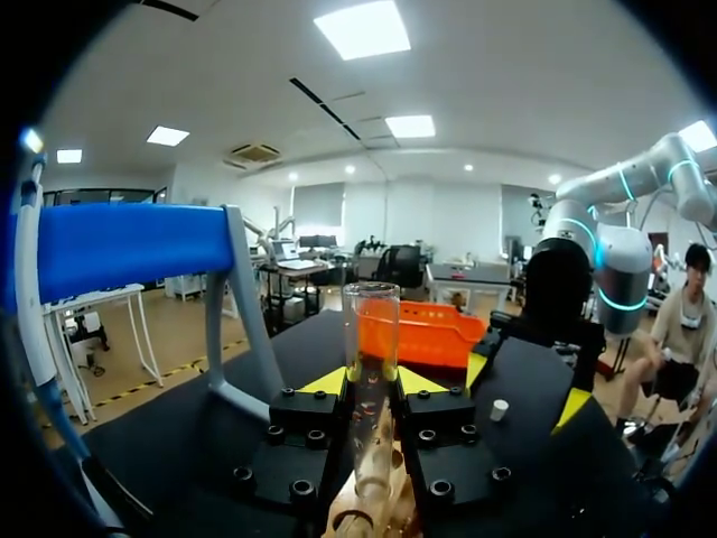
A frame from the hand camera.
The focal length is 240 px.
Say the depth of the surface at (x=443, y=139).
Answer: About 303 centimeters.
How far are the surface at (x=517, y=107) and the surface at (x=399, y=484) from each other?
Answer: About 305 centimeters.
Find the depth of the surface at (x=399, y=484).
Answer: About 12 centimeters.
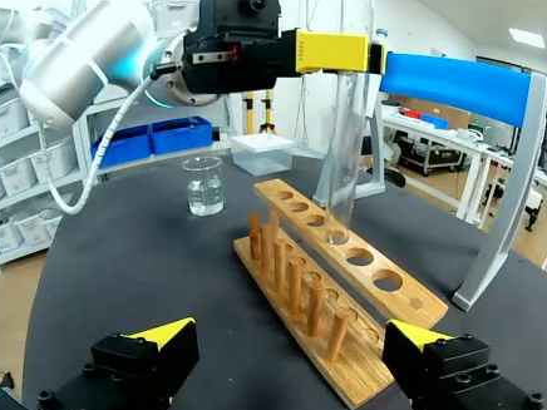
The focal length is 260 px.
Say the depth of the tube at (x=346, y=112).
Answer: About 16 centimeters.
How far are the tube at (x=346, y=112) and the surface at (x=301, y=85) from each other?
Answer: About 262 centimeters.
Find the depth of the surface at (x=142, y=256).
Answer: About 33 centimeters.
